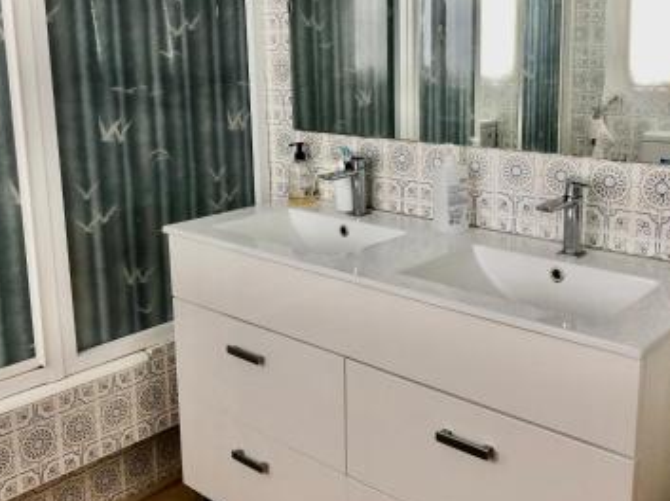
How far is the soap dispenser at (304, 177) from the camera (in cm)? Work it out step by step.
Opposite edges: (303, 141), (302, 205)
Actual size ≈ 18.7 cm
Size in the image = √((303 - 302)² + (205 - 141)²) = 64 px
Focal length ≈ 790 px
Depth = focal length × actual size / size in the image = 790 × 18.7 / 64 = 230.8 cm
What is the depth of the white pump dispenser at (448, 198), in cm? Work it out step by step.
Opposite edges: (450, 157), (450, 230)
Actual size ≈ 17.3 cm
Size in the image = 230 - 157 = 73 px
Depth = focal length × actual size / size in the image = 790 × 17.3 / 73 = 187.2 cm
